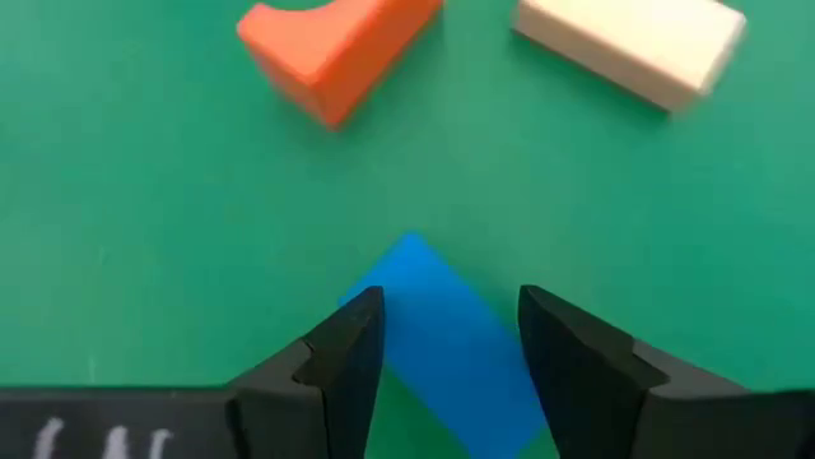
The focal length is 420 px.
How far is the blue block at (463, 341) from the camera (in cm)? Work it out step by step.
True size ≈ 3.3 cm
Opposite edges: (412, 389), (494, 314)
Size in pixels = sqrt((494 - 412)^2 + (389 - 314)^2) = 111 px
Depth = focal length * true size / size in pixels = 420 * 3.3 / 111 = 12.5 cm
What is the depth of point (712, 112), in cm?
13.9
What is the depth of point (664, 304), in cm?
12.6
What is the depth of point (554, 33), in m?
0.139
